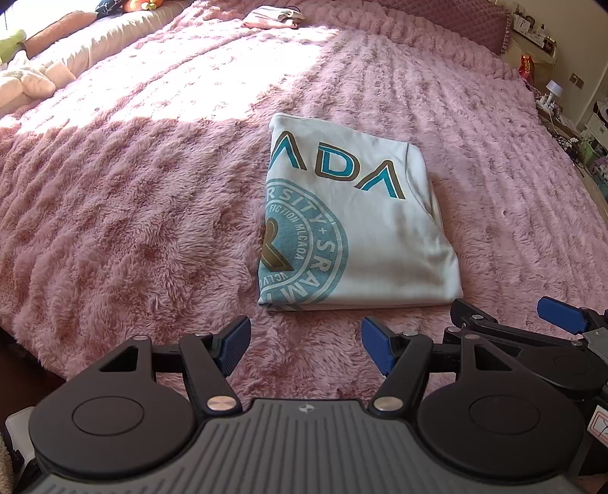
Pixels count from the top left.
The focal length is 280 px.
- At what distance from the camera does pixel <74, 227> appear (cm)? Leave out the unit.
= 31.4
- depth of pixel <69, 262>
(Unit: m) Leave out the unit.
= 0.280
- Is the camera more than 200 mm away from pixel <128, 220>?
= yes
